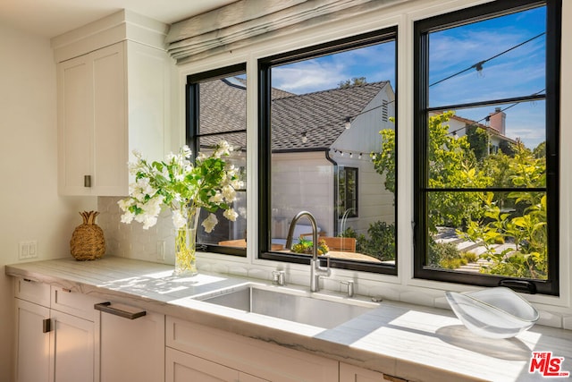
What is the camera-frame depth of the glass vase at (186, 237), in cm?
249.6
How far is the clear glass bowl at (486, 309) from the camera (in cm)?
149.5
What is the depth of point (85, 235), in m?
3.004
